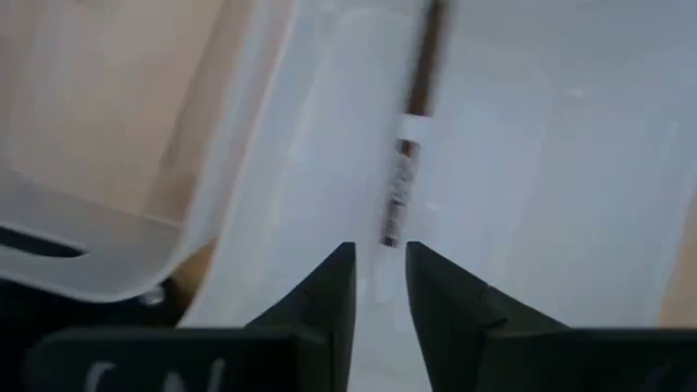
(1) How far does the hand have to reach forward to get level with the brown marker at x=405, y=163?
Solution: About 8.6 cm.
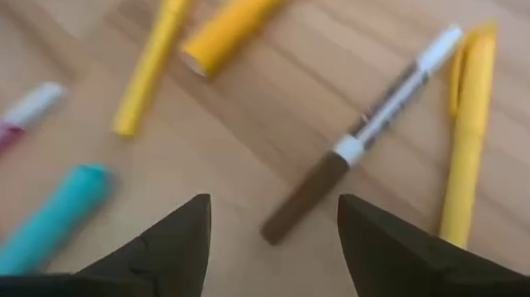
(2) How far does the hand have to reach forward to get level with the brown-and-white marker at x=370, y=129?
Solution: About 4.9 cm.
